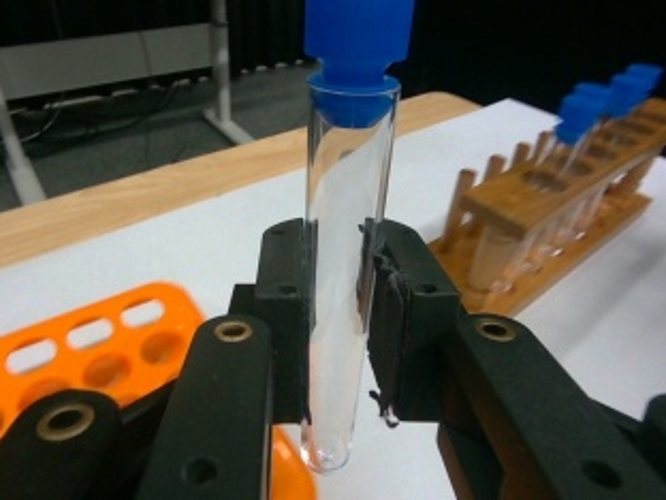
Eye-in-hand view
Edge to edge, how wide is the blue cap at x=579, y=107? -> Best guess: 1.5 cm.
